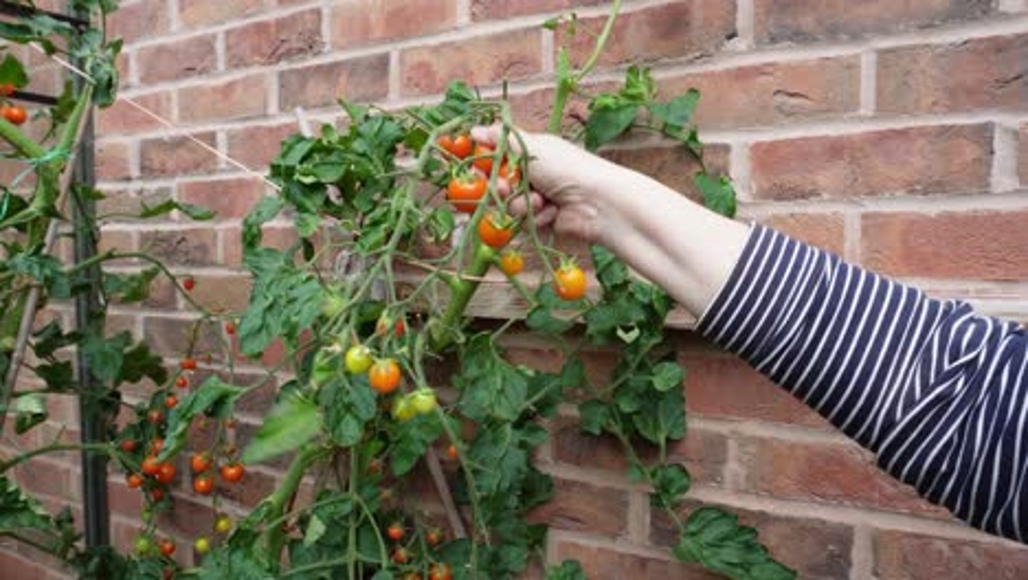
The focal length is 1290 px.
<question>What depth does the camera see the green leaf at (284, 429) at? Use centimetres. Return JSON.</question>
<answer>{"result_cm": 110.4}</answer>
<question>In the real world, how long is the red brick at (875, 163)? Use centimetres. Return JSON.</question>
<answer>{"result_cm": 21.5}</answer>
<question>What's the distance from my viewpoint to the red brick at (875, 163)? Use centimetres. Return JSON.</question>
<answer>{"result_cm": 115.9}</answer>
<question>What is the distance between the camera and the white string at (165, 124)? Use centimetres. Return JSON.</question>
<answer>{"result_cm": 155.7}</answer>
